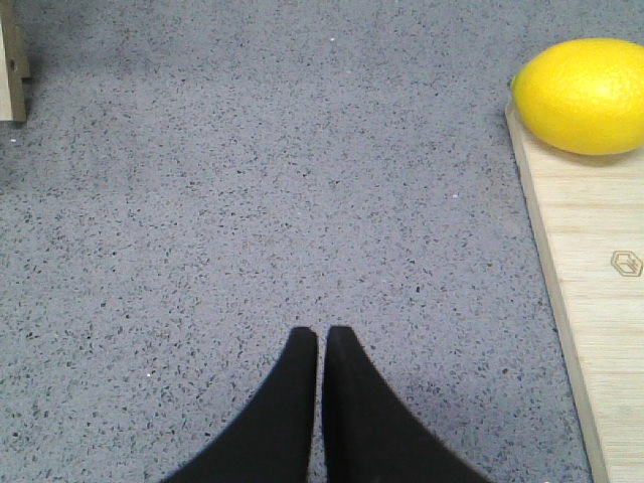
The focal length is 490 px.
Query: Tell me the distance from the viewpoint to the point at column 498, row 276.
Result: 29.4 centimetres.
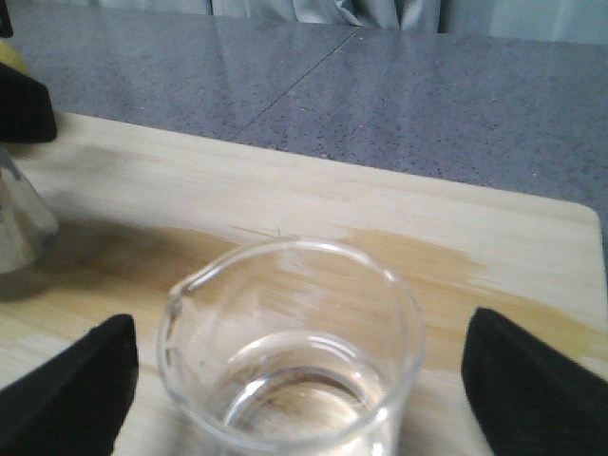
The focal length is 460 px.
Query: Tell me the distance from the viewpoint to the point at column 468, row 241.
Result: 19.6 centimetres.
